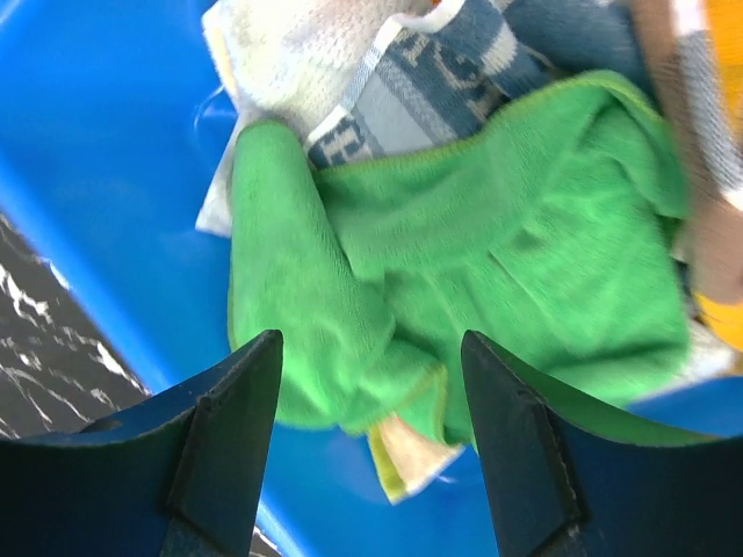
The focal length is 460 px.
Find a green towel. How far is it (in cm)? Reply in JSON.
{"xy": [437, 269], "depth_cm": 19.6}
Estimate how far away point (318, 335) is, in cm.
22.4
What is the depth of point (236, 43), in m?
0.221
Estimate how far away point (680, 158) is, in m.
0.140
